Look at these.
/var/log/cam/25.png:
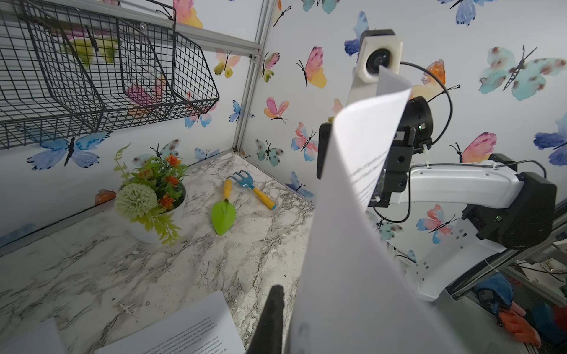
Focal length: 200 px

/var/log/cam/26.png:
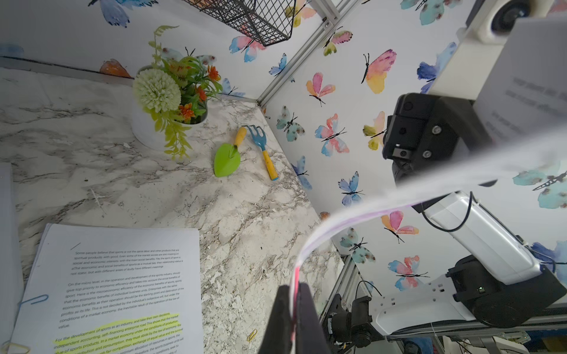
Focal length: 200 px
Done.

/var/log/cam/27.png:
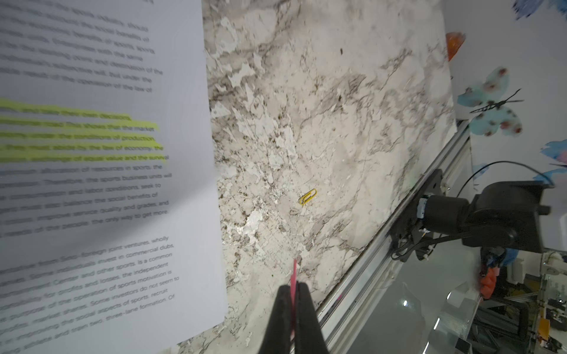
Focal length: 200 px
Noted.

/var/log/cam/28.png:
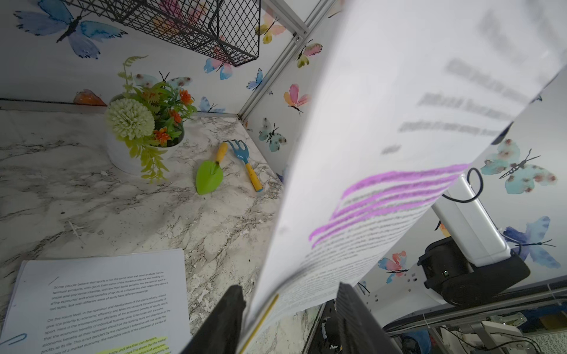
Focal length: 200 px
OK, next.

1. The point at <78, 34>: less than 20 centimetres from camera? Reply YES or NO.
NO
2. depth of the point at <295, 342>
Relative to the camera, the point at <295, 342> sits at a depth of 49.9 centimetres.
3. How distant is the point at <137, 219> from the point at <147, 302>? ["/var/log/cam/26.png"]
As the crow flies, the point at <147, 302> to the point at <137, 219> is 13.1 centimetres.
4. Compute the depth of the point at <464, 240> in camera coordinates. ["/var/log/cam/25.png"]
The picture puts the point at <464, 240> at a depth of 36.3 centimetres.
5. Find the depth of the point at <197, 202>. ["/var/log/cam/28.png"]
From where the picture was taken, the point at <197, 202> is about 50.9 centimetres away.
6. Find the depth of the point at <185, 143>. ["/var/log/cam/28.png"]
The point at <185, 143> lies at roughly 58.0 centimetres from the camera.
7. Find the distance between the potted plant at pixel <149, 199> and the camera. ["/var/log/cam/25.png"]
The scene depth at the potted plant at pixel <149, 199> is 37.9 centimetres.
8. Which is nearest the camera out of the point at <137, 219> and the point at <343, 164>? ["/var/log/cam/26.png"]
Between the point at <137, 219> and the point at <343, 164>, the one that comes first in depth is the point at <137, 219>.
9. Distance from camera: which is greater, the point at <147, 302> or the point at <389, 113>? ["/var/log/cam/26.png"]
Depth comparison of the point at <147, 302> and the point at <389, 113>: the farther is the point at <389, 113>.
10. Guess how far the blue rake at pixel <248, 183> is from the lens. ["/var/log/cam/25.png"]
From the lens, the blue rake at pixel <248, 183> is about 74.2 centimetres away.
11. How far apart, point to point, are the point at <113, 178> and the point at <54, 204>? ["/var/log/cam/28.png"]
Measured point to point, the point at <113, 178> and the point at <54, 204> are 9.3 centimetres apart.
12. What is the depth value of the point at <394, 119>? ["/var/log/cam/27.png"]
Measured from the camera, the point at <394, 119> is 32.9 centimetres away.
